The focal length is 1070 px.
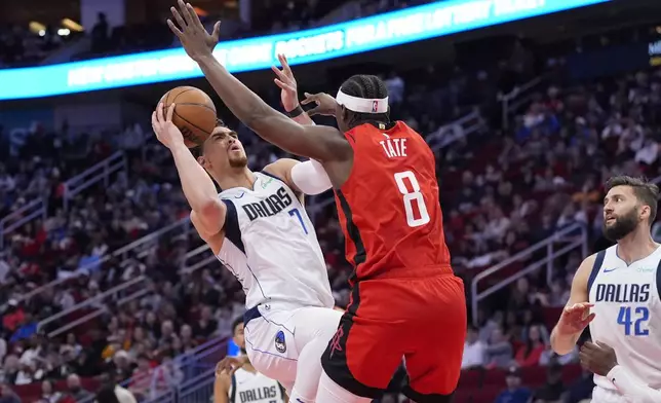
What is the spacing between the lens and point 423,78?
2320 centimetres

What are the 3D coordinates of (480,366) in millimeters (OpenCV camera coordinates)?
(1744, 1910, 12391)

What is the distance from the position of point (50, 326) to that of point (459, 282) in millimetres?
15166

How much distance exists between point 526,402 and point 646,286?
5.51 m

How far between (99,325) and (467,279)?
704cm

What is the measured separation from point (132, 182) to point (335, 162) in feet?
61.2

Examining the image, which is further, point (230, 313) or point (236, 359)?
point (230, 313)

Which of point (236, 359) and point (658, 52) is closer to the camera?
point (236, 359)

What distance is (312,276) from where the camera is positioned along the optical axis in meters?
5.63

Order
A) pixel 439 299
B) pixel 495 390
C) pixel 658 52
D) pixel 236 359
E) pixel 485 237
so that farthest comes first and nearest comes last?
pixel 658 52 > pixel 485 237 > pixel 495 390 > pixel 236 359 > pixel 439 299

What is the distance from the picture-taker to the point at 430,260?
15.4 ft

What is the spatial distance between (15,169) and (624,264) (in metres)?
20.4

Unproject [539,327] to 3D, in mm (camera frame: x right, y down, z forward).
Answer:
(2453, 1476, 12547)

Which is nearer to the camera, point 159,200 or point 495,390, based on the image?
point 495,390

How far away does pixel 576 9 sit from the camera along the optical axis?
57.1 feet

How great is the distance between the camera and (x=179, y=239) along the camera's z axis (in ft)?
63.0

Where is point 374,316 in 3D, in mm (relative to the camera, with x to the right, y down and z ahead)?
(187, 489, 4570)

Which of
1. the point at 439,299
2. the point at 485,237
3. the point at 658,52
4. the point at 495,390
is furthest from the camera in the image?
the point at 658,52

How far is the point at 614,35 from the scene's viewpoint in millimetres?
20406

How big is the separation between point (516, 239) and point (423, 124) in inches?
218

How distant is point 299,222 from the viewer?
5766 millimetres

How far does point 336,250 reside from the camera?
16922mm

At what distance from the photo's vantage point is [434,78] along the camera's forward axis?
22922 mm
